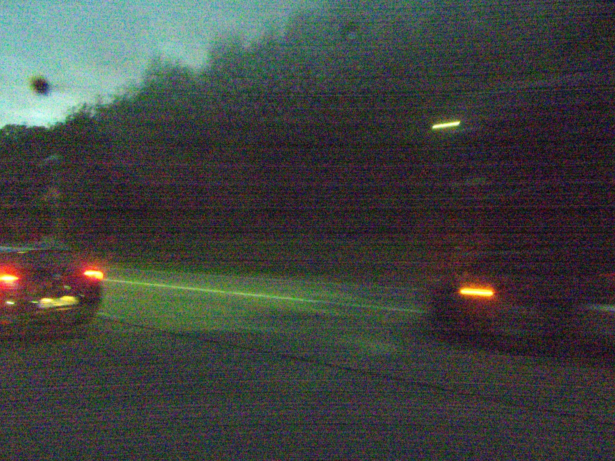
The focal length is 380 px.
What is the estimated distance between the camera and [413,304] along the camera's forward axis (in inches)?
351

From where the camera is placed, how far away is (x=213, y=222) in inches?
1221

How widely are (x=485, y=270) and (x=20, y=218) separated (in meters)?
66.2

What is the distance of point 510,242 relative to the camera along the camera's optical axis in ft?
16.3

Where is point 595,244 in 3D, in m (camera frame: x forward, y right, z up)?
(4.39, 3.49, -0.16)

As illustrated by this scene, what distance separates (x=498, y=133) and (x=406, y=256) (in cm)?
1215

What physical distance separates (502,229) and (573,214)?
82cm

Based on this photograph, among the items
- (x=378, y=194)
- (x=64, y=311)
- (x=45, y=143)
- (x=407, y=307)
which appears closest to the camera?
(x=64, y=311)

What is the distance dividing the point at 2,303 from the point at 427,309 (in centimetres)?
735

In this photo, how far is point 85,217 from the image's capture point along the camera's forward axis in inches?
1564

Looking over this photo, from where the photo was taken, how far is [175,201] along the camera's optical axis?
38.2 m

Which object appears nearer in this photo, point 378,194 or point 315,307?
point 315,307

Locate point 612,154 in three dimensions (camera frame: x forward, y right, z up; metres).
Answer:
(4.36, 3.64, 0.88)

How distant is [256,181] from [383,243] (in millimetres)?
14270

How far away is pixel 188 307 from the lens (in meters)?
8.86

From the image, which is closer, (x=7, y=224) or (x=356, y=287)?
(x=356, y=287)

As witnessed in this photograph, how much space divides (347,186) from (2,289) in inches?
815

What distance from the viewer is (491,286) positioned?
5109 millimetres

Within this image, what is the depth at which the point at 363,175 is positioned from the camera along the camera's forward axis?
22.3m

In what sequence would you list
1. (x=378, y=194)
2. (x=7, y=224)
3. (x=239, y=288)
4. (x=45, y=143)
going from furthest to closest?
(x=45, y=143)
(x=7, y=224)
(x=378, y=194)
(x=239, y=288)

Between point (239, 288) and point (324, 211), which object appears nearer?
point (239, 288)

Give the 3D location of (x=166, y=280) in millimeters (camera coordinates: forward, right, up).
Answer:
(14826, -5423, -1854)

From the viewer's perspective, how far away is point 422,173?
73.4 feet
